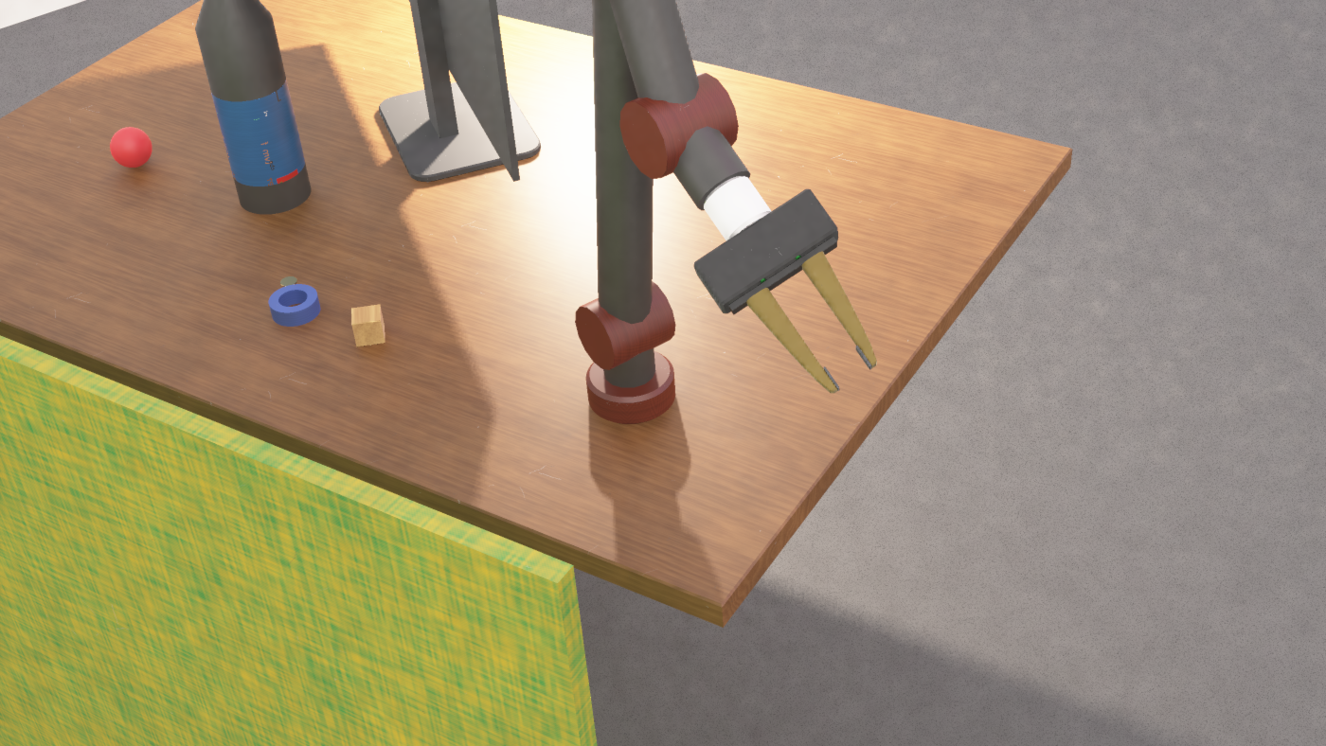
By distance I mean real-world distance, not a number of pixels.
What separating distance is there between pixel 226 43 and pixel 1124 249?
6.190 feet

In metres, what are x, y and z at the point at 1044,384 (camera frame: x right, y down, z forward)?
(0.656, 0.020, 2.874)

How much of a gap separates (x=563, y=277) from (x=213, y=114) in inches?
25.36

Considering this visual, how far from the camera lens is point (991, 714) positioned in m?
2.322

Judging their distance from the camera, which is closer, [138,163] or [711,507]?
[711,507]

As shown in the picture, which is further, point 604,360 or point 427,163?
point 427,163

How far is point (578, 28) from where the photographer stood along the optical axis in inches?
158.56

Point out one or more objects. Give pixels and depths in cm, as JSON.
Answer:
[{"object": "ball", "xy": [131, 147], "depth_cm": 209.7}, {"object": "cube", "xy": [367, 325], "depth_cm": 178.8}]

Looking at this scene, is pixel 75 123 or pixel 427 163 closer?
pixel 427 163

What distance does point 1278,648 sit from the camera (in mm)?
2383

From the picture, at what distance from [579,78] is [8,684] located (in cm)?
104.0

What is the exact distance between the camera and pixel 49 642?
1727 mm

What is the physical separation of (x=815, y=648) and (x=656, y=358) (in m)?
0.877

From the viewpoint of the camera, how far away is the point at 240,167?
1990mm

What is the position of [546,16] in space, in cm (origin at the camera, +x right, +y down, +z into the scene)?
(-28.4, -87.3, 408.9)

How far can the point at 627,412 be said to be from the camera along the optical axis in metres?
1.660

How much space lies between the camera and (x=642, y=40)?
135.3cm

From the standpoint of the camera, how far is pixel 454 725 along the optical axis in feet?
4.482
